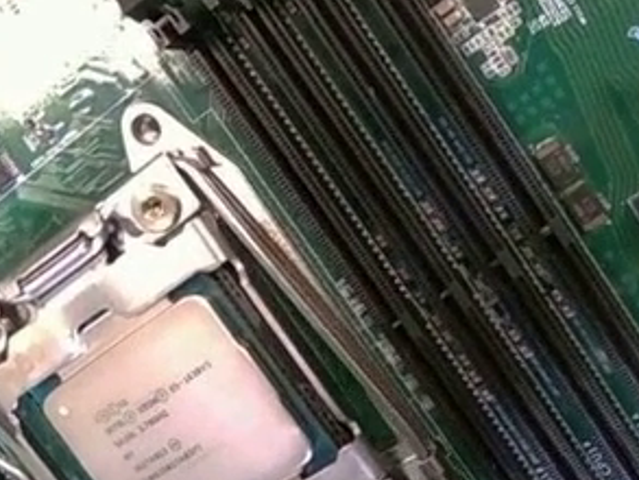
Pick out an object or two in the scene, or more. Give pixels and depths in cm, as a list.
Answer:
- motherboard [611, 57]: 14.0 cm
- socket [164, 361]: 16.1 cm

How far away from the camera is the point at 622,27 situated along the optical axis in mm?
138

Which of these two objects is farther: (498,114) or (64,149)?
(64,149)

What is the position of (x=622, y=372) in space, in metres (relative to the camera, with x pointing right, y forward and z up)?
(0.053, 0.146, -0.023)

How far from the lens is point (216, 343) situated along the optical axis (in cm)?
15.9

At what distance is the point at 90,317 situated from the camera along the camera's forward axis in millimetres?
164

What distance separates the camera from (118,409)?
0.166 m

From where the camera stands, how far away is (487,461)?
155 mm

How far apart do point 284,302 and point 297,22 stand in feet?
0.160

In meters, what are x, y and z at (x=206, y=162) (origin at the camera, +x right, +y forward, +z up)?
(-0.020, 0.156, 0.014)

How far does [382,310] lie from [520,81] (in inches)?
1.81

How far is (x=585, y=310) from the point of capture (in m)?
0.145

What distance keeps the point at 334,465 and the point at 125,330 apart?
46mm

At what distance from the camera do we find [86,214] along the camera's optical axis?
0.166 m

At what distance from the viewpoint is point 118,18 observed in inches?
6.22
